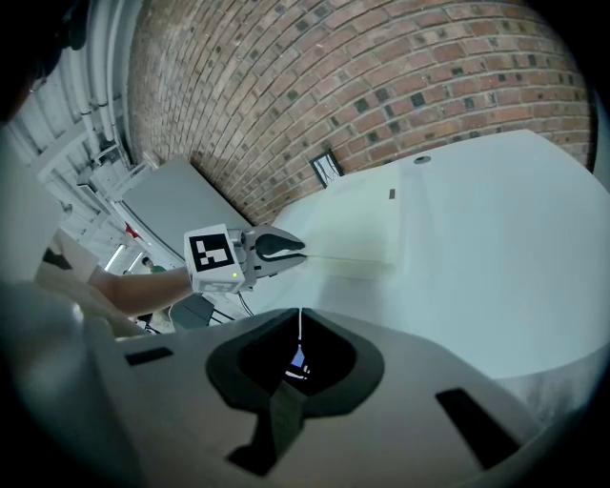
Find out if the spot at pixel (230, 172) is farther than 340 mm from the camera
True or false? true
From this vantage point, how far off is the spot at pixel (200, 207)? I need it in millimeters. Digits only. 823
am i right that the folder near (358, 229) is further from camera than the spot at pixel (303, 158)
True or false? false
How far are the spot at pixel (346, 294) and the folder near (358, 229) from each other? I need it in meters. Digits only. 0.121
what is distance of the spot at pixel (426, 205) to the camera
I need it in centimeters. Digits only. 25.3
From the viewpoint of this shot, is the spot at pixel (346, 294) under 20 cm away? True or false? false
